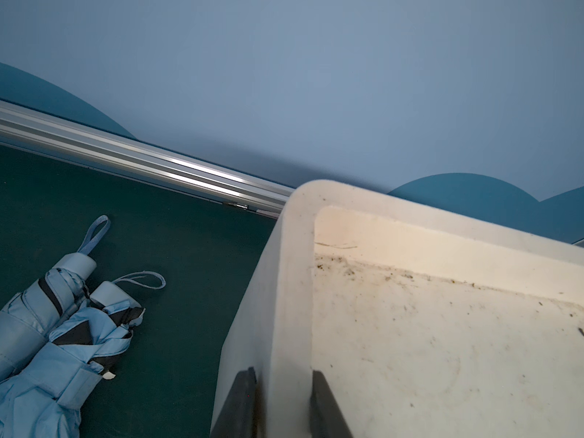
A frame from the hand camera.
(1) I want to know how far the umbrellas located at (10, 334) is from the surface at (279, 338).
Solution: 29.9 cm
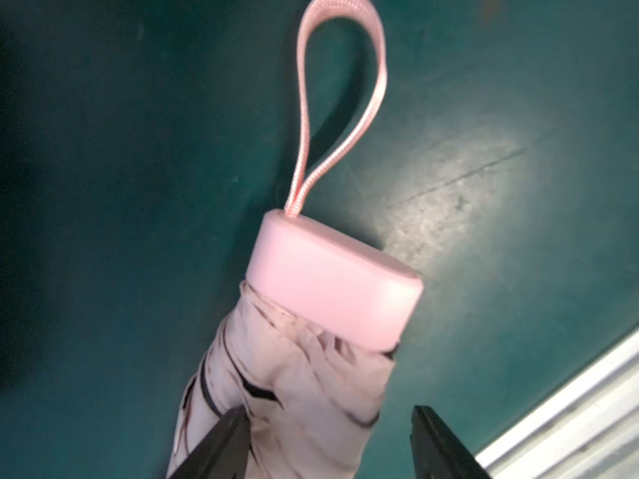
(2) I want to know how far the surface at (31, 72) is from the pink umbrella located at (304, 373).
Solution: 12.1 cm
